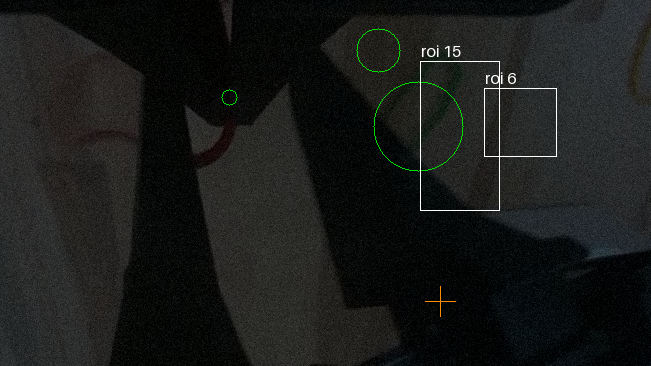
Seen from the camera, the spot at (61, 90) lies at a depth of 8.9 inches.
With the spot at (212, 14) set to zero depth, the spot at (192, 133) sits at 6.6 inches.
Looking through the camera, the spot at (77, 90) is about 9.0 inches away.
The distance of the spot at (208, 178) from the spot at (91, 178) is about 2.7 inches.
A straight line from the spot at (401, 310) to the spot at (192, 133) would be 6.9 inches long.
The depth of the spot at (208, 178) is 10.5 inches.
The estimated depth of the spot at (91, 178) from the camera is 10.0 inches.
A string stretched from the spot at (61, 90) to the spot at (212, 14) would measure 7.3 inches.
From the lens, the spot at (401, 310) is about 4.6 inches away.
